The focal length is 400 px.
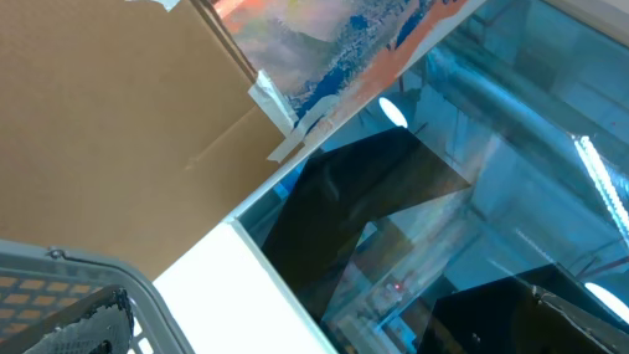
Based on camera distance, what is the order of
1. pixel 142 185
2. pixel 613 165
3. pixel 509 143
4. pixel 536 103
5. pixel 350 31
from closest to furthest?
pixel 142 185 < pixel 350 31 < pixel 613 165 < pixel 536 103 < pixel 509 143

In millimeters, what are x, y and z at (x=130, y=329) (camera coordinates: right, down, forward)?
(-48, 40, 106)

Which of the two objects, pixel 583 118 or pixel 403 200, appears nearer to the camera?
pixel 403 200

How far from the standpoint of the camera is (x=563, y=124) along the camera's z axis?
236.5 centimetres

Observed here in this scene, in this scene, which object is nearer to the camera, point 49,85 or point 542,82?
point 49,85

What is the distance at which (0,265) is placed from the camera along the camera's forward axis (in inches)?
16.30

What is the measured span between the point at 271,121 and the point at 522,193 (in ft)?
8.095

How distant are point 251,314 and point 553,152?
2.334 meters

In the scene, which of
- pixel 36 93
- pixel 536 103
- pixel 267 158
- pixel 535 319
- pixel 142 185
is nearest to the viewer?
pixel 535 319

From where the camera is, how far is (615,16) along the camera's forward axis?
2.833 feet

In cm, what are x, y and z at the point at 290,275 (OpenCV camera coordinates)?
(-5.1, 21.1, 87.7)

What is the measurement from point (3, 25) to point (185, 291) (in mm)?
625

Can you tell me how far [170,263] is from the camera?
889mm

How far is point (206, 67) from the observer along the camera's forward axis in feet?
1.922

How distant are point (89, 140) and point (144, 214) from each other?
21.3 cm

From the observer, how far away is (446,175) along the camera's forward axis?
0.867 m

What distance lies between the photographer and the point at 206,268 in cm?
89.3

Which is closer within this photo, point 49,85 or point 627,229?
point 49,85

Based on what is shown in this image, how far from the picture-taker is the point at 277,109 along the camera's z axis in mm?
762

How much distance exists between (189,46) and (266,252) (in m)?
0.510

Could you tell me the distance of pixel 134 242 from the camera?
0.763m

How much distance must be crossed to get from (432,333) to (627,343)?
0.772m

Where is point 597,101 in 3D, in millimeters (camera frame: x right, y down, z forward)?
(1571, -421, 2187)
